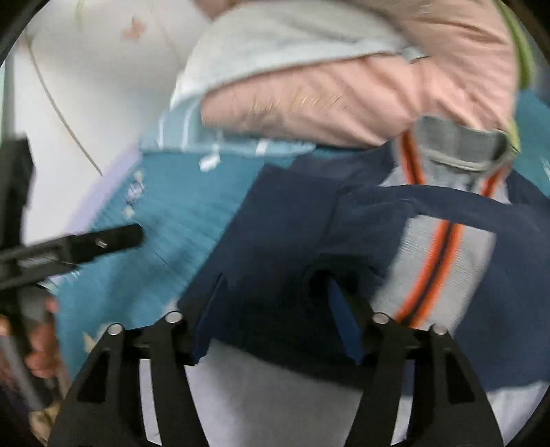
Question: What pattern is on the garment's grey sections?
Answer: They have orange stripes edged with a dark colour.

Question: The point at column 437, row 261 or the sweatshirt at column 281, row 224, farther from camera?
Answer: the sweatshirt

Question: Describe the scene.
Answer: A navy garment with grey and orange striped sections lies on a teal patterned cloth, with pink and pale fabric piled behind it. Black gripper fingers reach in from the bottom of the view. Another dark device, with what look like a person's fingers by it, is at the left edge.

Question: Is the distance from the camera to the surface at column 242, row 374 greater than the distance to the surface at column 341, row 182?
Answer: Nope.

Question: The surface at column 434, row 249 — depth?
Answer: 12.7 centimeters from the camera.

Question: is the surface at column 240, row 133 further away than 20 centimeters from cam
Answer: Yep.

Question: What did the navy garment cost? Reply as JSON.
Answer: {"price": null, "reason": "The photo doesn't show what it cost."}

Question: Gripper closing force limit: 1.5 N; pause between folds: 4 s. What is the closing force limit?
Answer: The gripper's closing force limit is 1.5 N.

